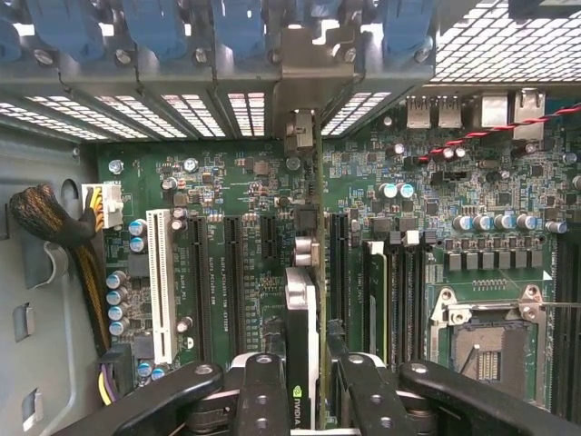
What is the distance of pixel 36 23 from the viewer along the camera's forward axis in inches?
3.18

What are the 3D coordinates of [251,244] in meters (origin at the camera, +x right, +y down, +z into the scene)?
(-0.023, 0.013, 0.210)

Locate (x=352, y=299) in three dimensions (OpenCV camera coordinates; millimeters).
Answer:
(38, 46, 216)

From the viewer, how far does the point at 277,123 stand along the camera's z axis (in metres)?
0.158

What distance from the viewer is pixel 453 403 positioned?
82 millimetres

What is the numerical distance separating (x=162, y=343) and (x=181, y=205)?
0.257 ft

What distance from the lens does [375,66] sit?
0.099 metres

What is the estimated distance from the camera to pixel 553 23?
0.371 feet

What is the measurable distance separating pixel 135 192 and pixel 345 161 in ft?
0.401

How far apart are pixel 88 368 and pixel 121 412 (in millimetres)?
149

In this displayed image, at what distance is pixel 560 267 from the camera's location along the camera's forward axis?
223mm

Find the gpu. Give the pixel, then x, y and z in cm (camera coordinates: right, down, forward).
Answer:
[301,336], at (0.5, 4.2, 13.2)

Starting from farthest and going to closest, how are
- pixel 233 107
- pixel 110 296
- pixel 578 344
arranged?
1. pixel 578 344
2. pixel 110 296
3. pixel 233 107

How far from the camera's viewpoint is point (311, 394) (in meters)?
0.134

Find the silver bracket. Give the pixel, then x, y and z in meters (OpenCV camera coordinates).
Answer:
[303,137], at (0.005, -0.033, 0.138)

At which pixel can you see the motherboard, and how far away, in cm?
[409,228], 21.2 cm

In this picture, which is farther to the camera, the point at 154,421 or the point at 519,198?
the point at 519,198

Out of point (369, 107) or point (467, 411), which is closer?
point (467, 411)

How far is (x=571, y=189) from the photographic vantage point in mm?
220

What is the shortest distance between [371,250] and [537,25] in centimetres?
11.9
